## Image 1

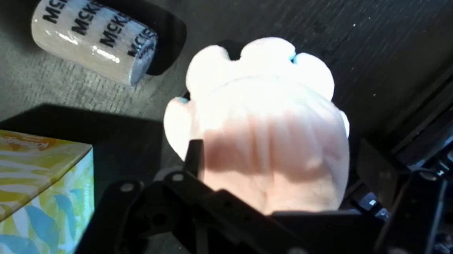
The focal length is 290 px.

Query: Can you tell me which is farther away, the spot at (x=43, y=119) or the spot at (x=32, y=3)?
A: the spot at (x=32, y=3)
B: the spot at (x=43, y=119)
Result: B
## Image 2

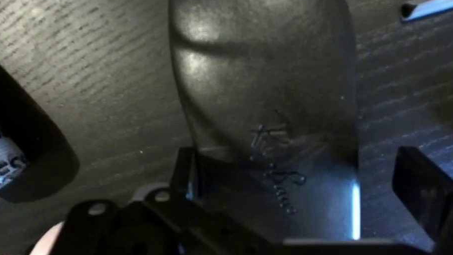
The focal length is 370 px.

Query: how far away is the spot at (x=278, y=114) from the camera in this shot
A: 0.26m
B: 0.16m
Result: B
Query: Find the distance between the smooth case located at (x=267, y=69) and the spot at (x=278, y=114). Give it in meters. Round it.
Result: 0.02m.
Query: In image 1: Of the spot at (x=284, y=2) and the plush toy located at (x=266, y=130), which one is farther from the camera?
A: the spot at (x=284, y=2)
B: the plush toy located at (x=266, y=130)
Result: A
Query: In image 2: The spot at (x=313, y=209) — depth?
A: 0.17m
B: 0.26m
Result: A
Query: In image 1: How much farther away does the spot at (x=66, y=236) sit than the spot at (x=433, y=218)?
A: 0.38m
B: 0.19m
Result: B
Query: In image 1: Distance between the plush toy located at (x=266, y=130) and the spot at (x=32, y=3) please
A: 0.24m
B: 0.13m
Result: A
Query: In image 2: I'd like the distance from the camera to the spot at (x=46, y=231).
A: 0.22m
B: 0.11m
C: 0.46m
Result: A
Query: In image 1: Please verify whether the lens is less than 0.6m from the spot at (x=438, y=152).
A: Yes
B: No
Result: A
